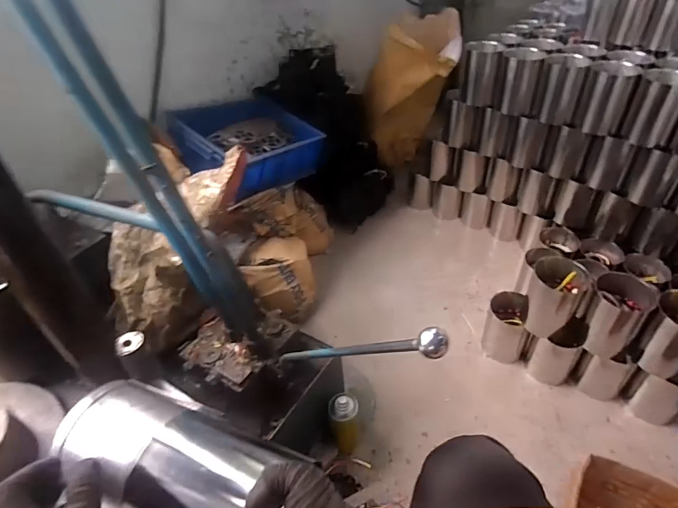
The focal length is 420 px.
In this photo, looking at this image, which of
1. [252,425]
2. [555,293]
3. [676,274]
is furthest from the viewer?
[676,274]

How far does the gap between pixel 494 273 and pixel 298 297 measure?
677mm

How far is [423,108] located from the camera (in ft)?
6.062

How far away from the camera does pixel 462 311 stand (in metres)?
1.248

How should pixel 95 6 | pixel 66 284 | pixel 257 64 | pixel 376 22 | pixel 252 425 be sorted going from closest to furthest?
pixel 66 284 → pixel 252 425 → pixel 95 6 → pixel 257 64 → pixel 376 22

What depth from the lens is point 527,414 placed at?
98.4 cm

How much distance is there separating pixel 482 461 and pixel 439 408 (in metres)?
0.590

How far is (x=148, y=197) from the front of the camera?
0.603m

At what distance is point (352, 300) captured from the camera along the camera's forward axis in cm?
135.5

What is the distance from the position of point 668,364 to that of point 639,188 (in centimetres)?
50.0

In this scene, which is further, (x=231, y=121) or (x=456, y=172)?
(x=456, y=172)

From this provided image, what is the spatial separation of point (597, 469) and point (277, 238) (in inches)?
38.21

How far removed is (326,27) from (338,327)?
1231 mm

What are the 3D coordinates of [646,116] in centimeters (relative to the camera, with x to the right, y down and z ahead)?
(79.1, -35.3, 100.1)

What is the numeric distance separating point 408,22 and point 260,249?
119.9 cm

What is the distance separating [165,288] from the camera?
80.9cm

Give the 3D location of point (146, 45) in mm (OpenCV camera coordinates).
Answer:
(-502, -550, 1128)

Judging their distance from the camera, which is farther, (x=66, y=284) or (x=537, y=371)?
(x=537, y=371)

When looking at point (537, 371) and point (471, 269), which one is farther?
point (471, 269)

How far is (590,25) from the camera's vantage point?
1188 millimetres

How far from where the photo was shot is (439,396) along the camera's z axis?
1.068m

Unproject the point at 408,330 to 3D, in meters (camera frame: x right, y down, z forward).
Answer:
(0.206, 0.223, 1.196)

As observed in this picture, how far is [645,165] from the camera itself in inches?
41.80
